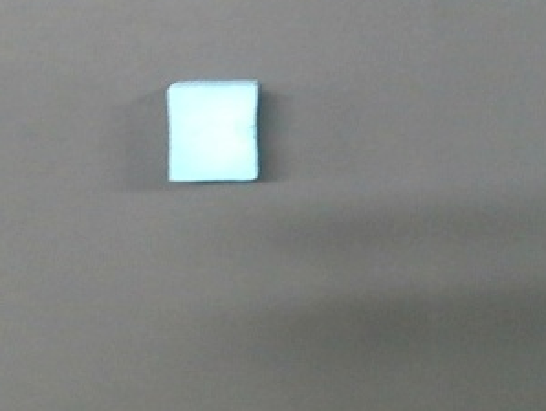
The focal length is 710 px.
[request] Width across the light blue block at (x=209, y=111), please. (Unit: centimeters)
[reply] 5.7
